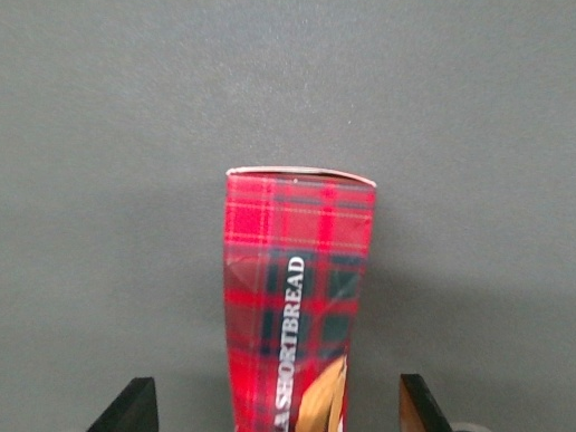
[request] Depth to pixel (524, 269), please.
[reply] About 0.213 meters from the camera.
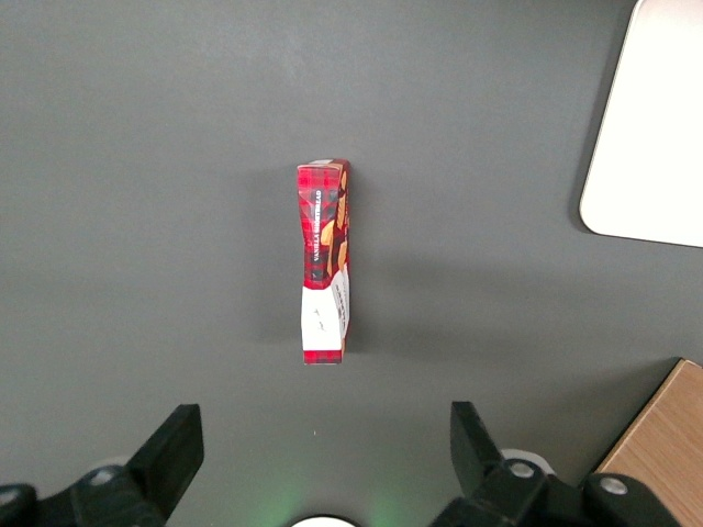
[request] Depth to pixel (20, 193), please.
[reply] About 0.525 meters from the camera.
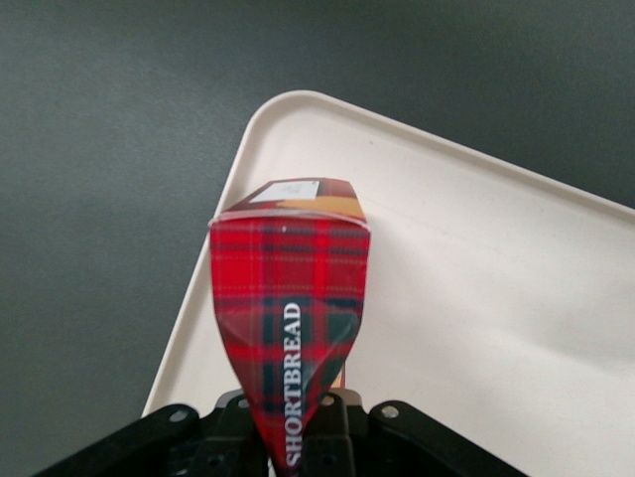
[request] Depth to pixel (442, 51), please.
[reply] About 0.230 meters from the camera.
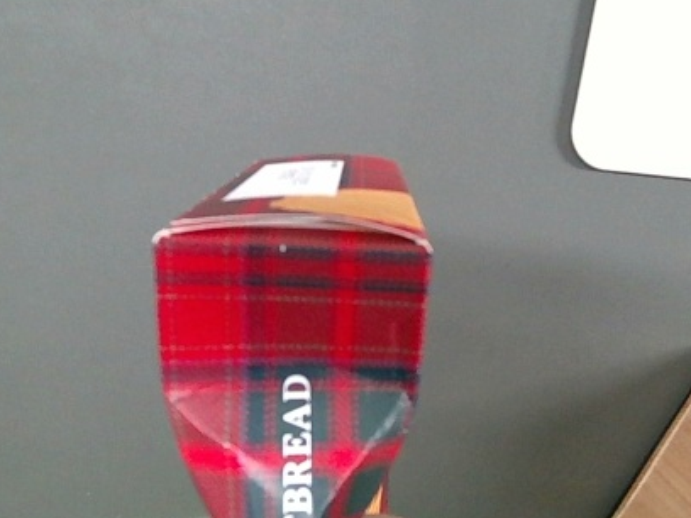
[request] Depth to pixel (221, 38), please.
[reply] About 0.520 meters from the camera.
